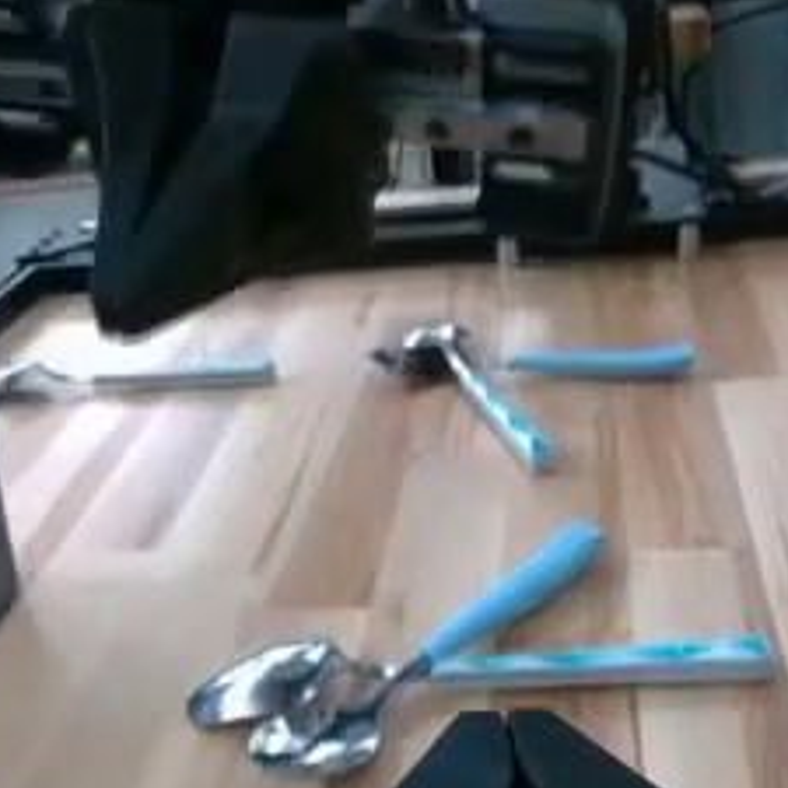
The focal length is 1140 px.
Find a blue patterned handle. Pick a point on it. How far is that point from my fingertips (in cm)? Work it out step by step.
Where the fingertips would meet: at (515, 765), depth ≈ 11.0 cm
Blue patterned handle: at (726, 660), depth ≈ 32.8 cm
Ahead = object depth − fingertip depth = 32.8 − 11.0 = 21.8 cm
Right of the fingertips ≈ 8.1 cm
Down from the fingertips ≈ 0.8 cm
Distance = √(ahead² + right² + down²) = √(21.8² + 8.1² + 0.8²) = 23.3 cm
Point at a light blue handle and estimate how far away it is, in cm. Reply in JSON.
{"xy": [562, 562], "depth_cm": 38.3}
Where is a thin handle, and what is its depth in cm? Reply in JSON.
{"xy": [649, 362], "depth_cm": 52.2}
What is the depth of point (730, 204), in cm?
66.9
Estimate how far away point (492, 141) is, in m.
0.269
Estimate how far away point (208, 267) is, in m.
0.243
